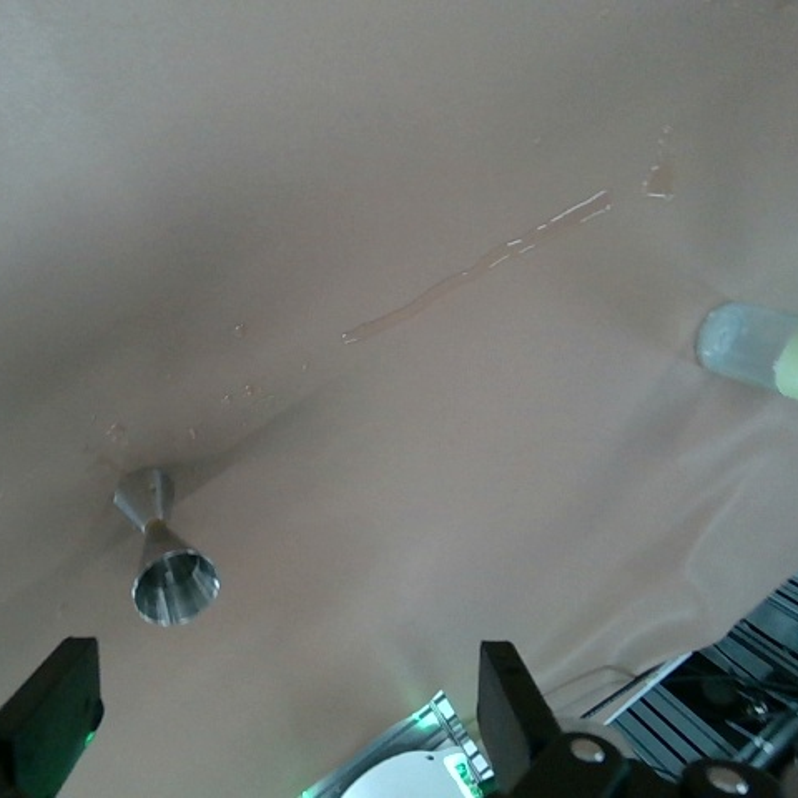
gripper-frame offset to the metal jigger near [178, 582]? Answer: Left 8.2 cm, down 6.1 cm, forward 21.2 cm.
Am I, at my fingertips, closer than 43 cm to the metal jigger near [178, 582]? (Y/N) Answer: Y.
